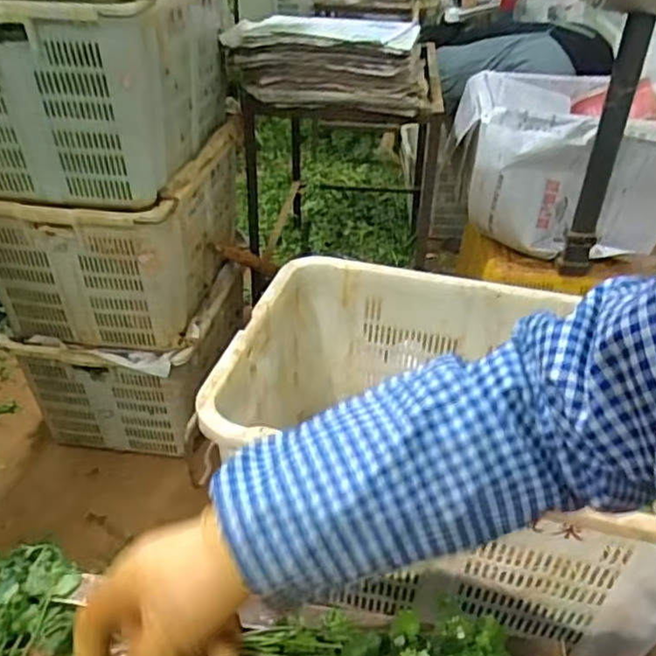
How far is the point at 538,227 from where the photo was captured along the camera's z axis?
1.673m

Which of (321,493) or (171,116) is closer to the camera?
(321,493)

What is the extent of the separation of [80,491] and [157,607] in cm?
139.3

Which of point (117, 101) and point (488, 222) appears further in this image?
point (488, 222)

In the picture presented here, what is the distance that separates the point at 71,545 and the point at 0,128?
971mm

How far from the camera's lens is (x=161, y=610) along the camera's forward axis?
33.9 cm

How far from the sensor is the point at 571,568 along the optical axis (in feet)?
2.404

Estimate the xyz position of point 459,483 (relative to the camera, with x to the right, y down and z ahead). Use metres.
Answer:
(0.075, 0.089, 0.348)

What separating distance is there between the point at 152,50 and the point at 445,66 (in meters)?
1.536

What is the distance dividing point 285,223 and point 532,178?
4.087ft

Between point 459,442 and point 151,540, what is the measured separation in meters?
0.200

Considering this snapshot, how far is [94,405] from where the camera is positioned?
1577 mm

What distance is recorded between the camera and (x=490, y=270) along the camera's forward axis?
176.6 cm

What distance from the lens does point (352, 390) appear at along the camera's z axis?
1205 mm

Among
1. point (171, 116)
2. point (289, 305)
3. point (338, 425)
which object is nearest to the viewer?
point (338, 425)

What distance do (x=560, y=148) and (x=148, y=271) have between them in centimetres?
105.2

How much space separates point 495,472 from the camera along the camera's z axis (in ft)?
1.140

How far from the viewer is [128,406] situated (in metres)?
1.562

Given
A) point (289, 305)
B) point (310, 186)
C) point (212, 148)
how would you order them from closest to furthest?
point (289, 305), point (212, 148), point (310, 186)

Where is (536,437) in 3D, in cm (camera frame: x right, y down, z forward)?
(12.2, 6.5, 36.0)

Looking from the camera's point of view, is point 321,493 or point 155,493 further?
point 155,493

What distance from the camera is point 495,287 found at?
3.446 feet

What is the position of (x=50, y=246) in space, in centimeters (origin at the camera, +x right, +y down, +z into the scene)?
(-57.3, -16.5, 132.3)
